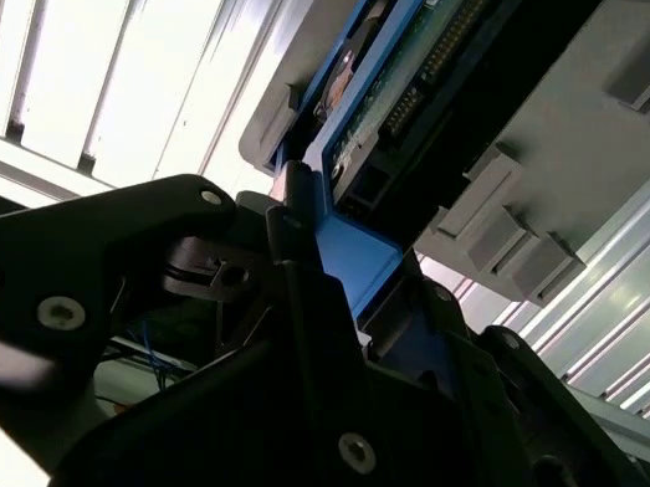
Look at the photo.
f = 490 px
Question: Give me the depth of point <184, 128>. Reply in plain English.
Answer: That's 26.2 cm.

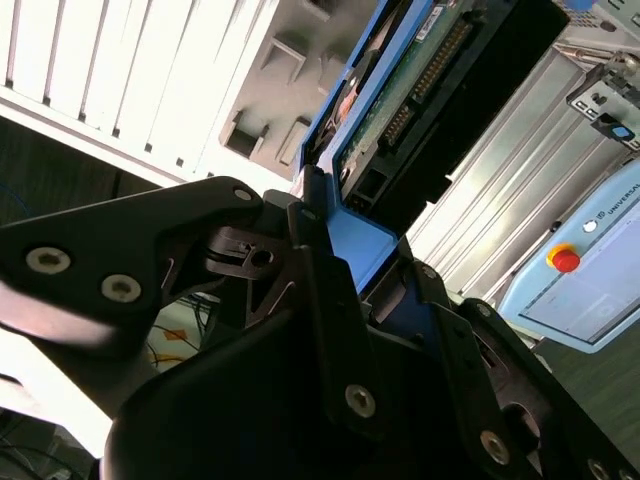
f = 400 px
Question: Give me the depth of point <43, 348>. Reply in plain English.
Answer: That's 6.5 cm.

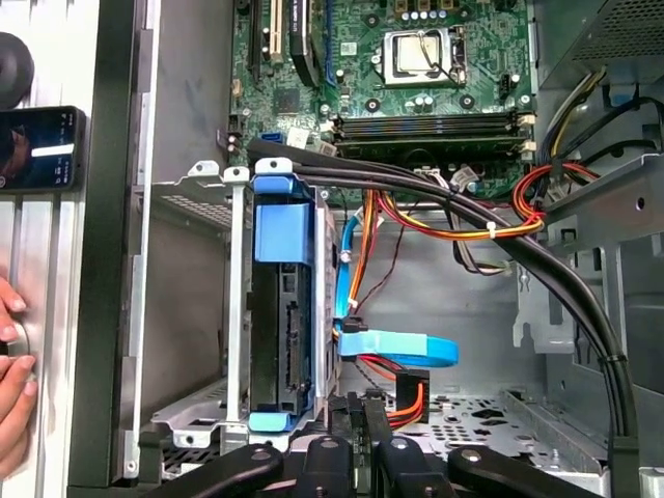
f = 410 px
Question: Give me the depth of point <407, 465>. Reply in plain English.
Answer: That's 9.9 cm.

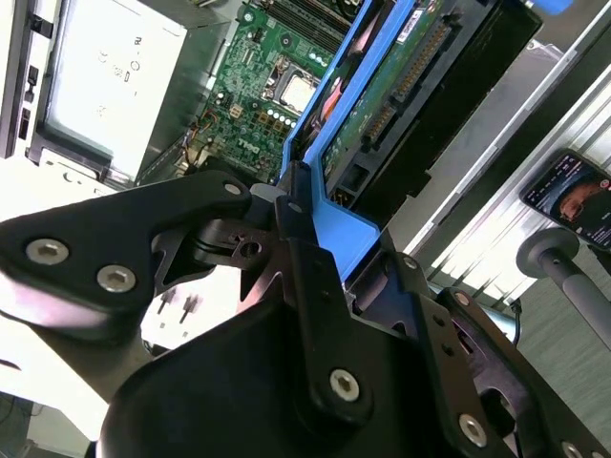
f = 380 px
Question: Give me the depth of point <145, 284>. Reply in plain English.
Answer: That's 7.0 cm.

